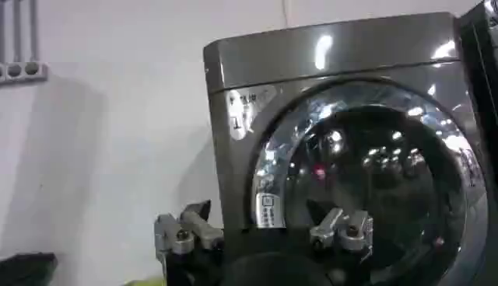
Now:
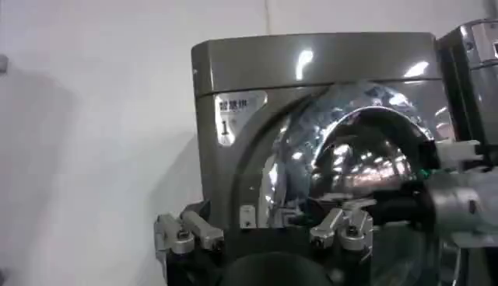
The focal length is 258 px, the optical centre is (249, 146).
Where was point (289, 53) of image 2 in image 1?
[297, 45]
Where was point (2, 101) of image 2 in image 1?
[44, 107]
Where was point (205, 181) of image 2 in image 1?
[220, 173]
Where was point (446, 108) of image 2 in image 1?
[465, 90]
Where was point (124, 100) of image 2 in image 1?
[148, 100]
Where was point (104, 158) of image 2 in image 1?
[133, 155]
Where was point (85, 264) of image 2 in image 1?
[122, 252]
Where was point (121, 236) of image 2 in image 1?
[152, 227]
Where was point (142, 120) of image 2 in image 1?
[166, 118]
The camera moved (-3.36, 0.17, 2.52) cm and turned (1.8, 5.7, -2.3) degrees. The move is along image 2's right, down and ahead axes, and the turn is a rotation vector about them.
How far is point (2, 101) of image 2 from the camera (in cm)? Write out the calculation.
In image 1: (44, 107)
Lens distortion: small
Without the rotation = (44, 107) rotated by (-1.8, -5.7, 2.3) degrees = (1, 103)
Disparity in y = 103 − 101 = 2 px, too small to triangulate
Depth ≈ 128.8 cm
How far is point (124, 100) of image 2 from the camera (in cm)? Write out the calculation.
In image 1: (148, 100)
Lens distortion: small
Without the rotation = (148, 100) rotated by (-1.8, -5.7, 2.3) degrees = (120, 102)
Disparity in x = 120 − 124 = -4 px, too small to triangulate
Depth ≈ 137.1 cm
